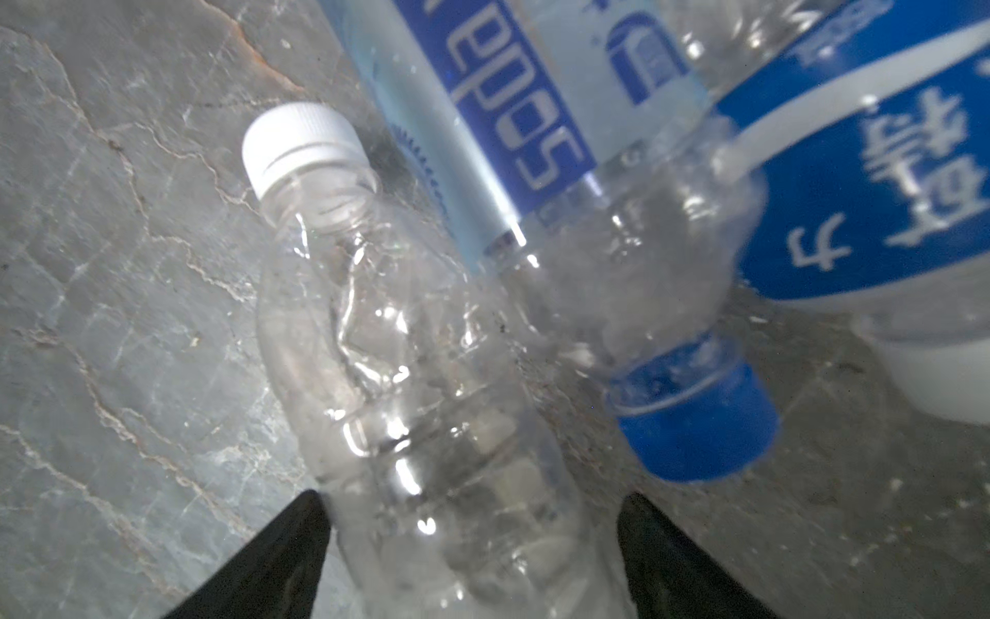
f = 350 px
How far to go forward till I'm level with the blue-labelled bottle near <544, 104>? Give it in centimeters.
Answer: 0.6
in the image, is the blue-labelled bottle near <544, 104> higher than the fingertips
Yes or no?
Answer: yes
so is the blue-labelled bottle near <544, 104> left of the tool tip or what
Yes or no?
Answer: no
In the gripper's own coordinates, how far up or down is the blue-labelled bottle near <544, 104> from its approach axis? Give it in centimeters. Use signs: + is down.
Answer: -9.0
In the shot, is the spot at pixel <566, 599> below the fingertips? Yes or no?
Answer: yes
